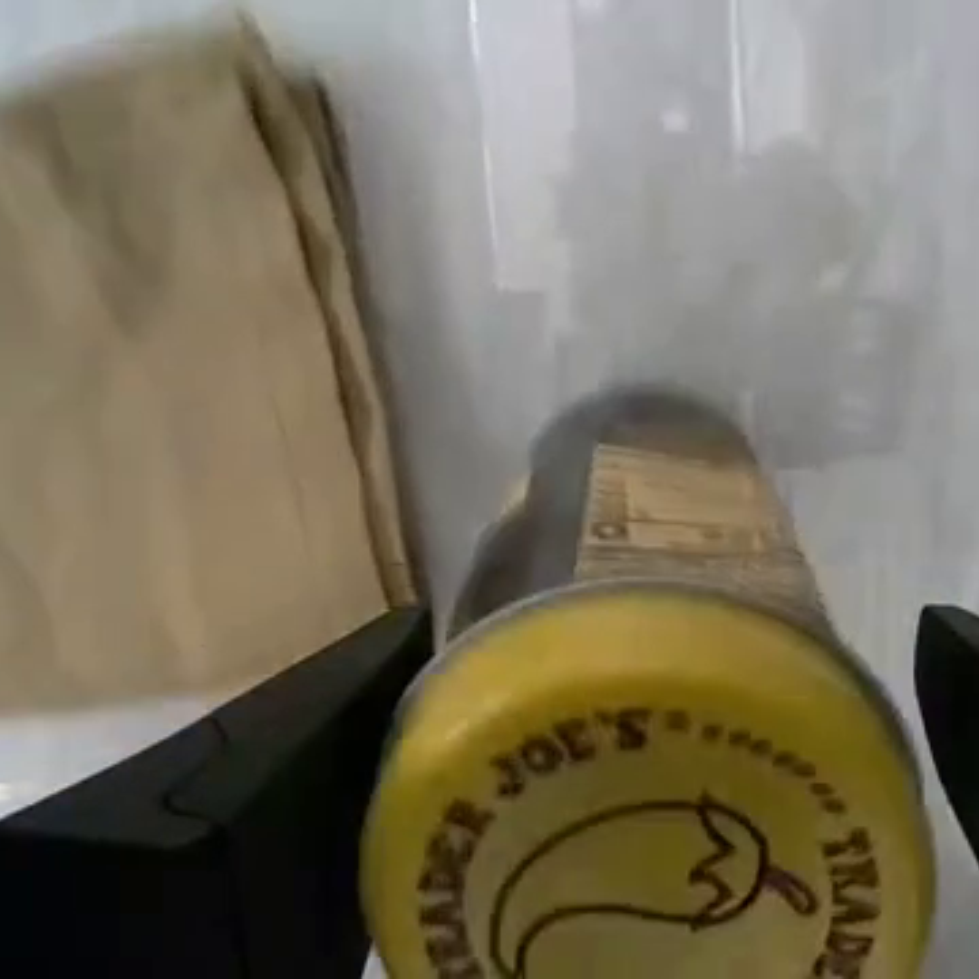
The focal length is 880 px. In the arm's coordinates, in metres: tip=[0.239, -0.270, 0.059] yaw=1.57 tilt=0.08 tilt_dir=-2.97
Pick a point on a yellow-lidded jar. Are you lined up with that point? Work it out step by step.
Yellow-lidded jar: at (654, 819)
Spot straight below the gripper: (685, 651)
Gap right in the picture ≈ -0.006 m
Gap up in the picture ≈ 0.005 m (measured in the arm's xy plane; from this camera angle, the point appears below the landing spot)
Picture right, in the arm's axes = (cos(yaw), sin(yaw)) = (cos(1.57), sin(1.57)) = (0.001, 1.000)
Picture up, in the arm's axes = (-sin(yaw), cos(yaw)) = (-1.000, 0.001)
Move = gap right · picture right + gap up · picture up = -0.006 · (0.001, 1.000) + 0.005 · (-1.000, 0.001) = (-0.005, -0.006) m
New position = tip + move = (0.239, -0.270) + (-0.005, -0.006) = (0.234, -0.276) m
Distance to move = √((-0.005)² + (-0.006)²) = 0.008 m
Lined up (within 0.02 m)? 0.008 < 0.02, so yes
